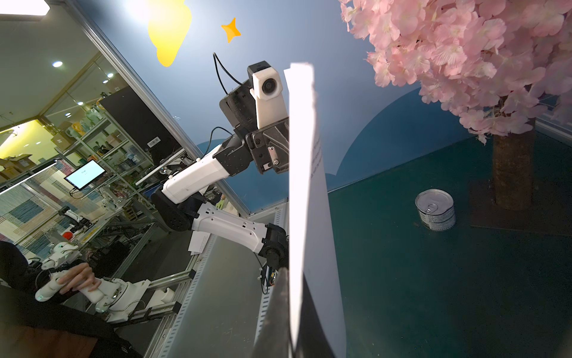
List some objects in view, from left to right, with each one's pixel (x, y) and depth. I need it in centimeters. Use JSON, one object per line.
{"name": "silver tin can", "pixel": [435, 207], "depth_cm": 49.0}
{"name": "pink blossom tree", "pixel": [489, 63], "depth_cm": 24.7}

